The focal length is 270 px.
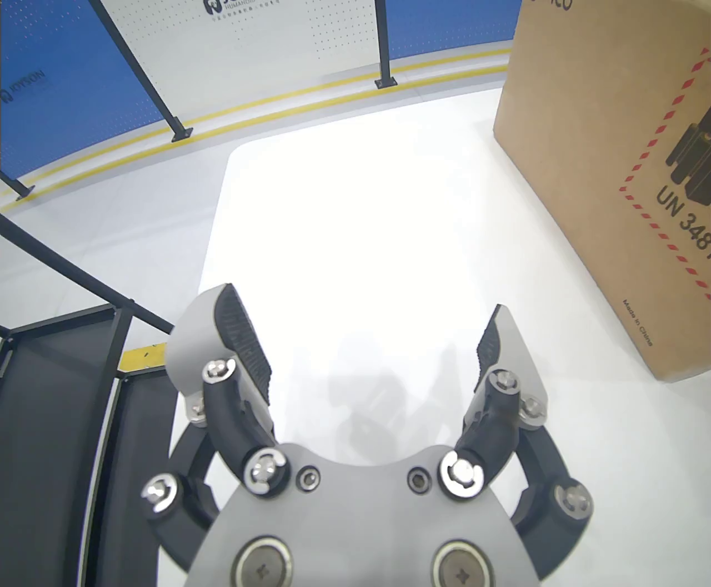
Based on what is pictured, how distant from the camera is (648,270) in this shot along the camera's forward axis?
15.3 centimetres

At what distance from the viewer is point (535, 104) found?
0.732 ft

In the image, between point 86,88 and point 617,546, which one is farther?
point 86,88

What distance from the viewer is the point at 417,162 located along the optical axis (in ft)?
1.012

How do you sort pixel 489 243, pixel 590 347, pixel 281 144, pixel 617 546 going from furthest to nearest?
pixel 281 144 > pixel 489 243 > pixel 590 347 > pixel 617 546

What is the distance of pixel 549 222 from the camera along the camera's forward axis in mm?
235

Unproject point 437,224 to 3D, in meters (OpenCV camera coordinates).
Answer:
(0.073, -0.067, 0.254)

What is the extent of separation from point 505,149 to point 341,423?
0.327m

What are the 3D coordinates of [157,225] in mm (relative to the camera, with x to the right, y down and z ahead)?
(-1077, -363, 1353)

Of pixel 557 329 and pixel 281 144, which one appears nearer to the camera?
pixel 557 329

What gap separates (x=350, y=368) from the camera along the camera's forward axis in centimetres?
19.6

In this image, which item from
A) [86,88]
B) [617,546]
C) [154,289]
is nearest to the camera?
[617,546]

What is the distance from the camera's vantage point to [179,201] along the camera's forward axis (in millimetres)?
1429

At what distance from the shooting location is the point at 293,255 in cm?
26.2

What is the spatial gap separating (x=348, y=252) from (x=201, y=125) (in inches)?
84.99

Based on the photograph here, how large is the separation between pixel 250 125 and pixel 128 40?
0.751 metres

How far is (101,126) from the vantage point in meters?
1.592

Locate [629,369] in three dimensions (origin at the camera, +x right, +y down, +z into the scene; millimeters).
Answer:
(180, 51, 166)

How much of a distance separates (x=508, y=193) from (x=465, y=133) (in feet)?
0.390

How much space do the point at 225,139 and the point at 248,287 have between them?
193.9 cm

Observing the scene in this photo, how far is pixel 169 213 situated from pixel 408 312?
166.1cm

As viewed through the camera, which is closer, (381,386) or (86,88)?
(381,386)

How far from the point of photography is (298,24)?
1.451 metres
